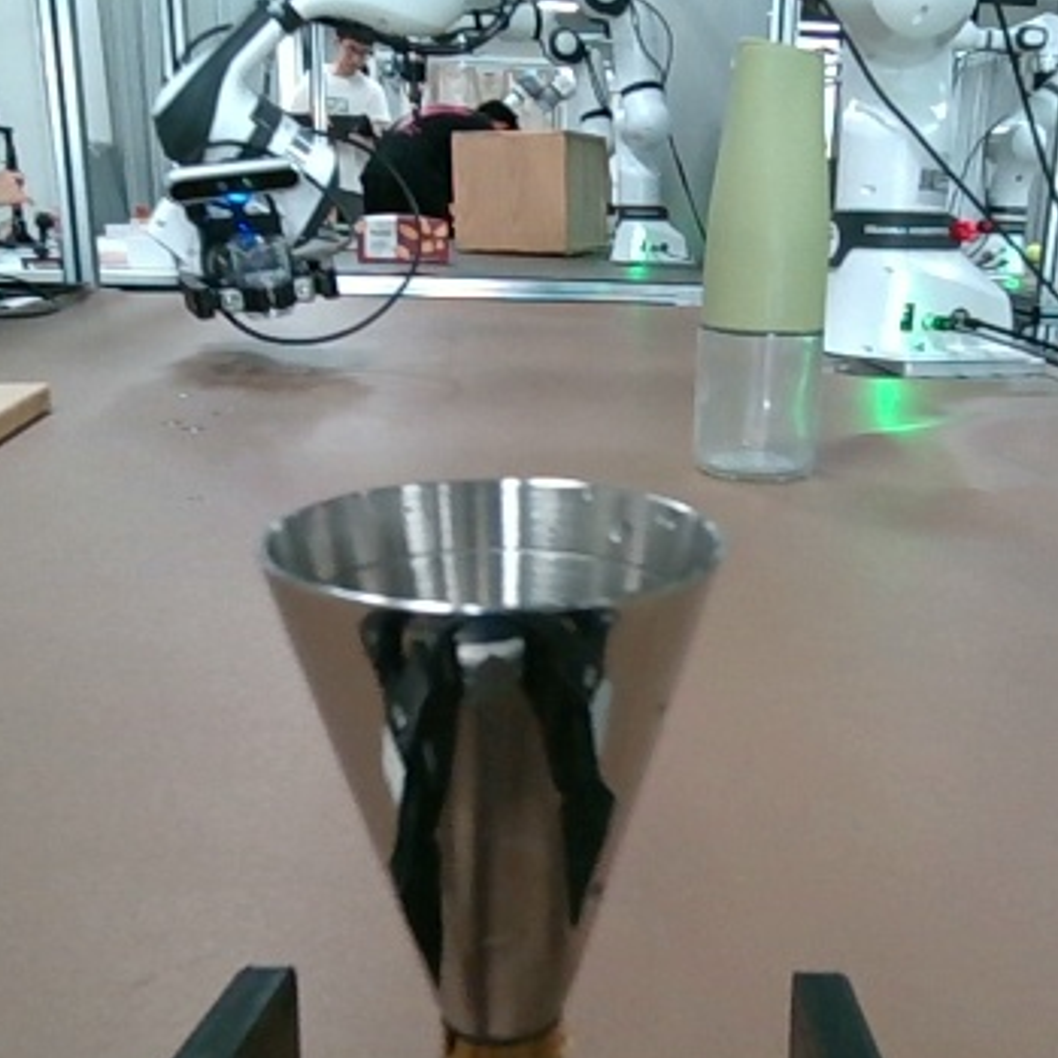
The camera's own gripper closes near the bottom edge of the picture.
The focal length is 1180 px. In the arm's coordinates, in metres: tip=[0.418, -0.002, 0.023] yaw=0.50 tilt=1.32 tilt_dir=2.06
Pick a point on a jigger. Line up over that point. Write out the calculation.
Jigger: pixel (492, 629)
Spot straight below the gripper: (546, 1017)
Error right in the image ≈ -0.002 m
Error up in the image ≈ -0.041 m, ignoring height (the point only appears above the landing spot because of the viewpoint)
Image right, in the arm's axes = (cos(yaw), sin(yaw)) = (cos(0.50), sin(0.50)) = (0.878, 0.479)
Image up, in the arm's axes = (-sin(yaw), cos(yaw)) = (-0.479, 0.878)
Move = error right * image right + error up * image up = -0.002 * (0.878, 0.479) + (-0.041) * (-0.479, 0.878) = (0.018, -0.037) m
Target = tip + move = (0.418, -0.002) + (0.018, -0.037) = (0.436, -0.039) m
Length of the move = sqrt(0.018^2 + (-0.037)^2) = 0.041 m
Lined up before the move (within 0.02 m)? 0.041 >= 0.02, so no
